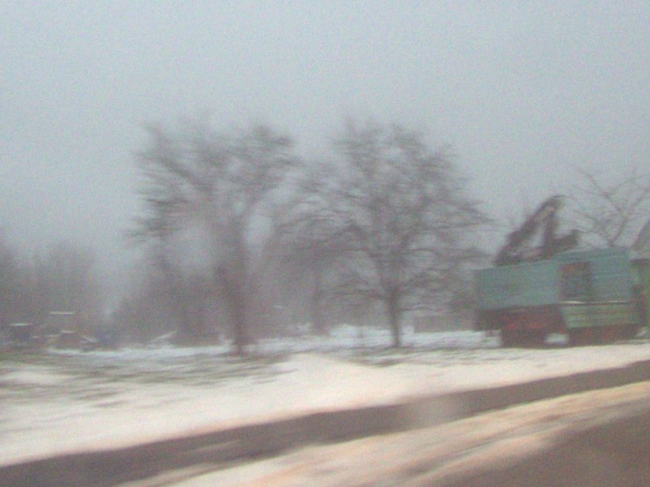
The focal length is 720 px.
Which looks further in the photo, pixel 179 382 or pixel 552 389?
pixel 552 389

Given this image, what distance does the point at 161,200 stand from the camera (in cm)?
1593

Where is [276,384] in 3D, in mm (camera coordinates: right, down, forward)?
(-626, 1695, 8875)

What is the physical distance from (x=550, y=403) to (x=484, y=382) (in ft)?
4.31

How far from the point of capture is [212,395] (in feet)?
26.3

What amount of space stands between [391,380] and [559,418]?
212cm

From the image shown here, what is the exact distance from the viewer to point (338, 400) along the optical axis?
8328mm

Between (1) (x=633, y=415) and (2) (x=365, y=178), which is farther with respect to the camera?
(2) (x=365, y=178)

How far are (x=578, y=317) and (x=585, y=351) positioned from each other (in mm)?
2441

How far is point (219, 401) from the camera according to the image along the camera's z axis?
7860mm

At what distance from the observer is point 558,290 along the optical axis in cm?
1760

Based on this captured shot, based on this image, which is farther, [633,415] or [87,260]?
[633,415]

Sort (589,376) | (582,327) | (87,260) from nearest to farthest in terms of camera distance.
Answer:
(87,260) < (589,376) < (582,327)

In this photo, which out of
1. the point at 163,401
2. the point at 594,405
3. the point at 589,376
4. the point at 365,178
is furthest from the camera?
the point at 365,178

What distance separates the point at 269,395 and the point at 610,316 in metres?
12.8

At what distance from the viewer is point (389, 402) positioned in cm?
869

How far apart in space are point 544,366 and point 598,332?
693 centimetres

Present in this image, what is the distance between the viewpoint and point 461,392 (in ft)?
31.8

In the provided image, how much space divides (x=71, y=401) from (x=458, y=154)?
15.7 m

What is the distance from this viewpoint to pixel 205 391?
8.33 meters

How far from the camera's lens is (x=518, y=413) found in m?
8.61

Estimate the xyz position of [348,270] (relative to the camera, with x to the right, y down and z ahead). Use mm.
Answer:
(633, 828, 21962)

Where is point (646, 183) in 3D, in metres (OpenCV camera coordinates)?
(11.05, -1.94, 26.95)
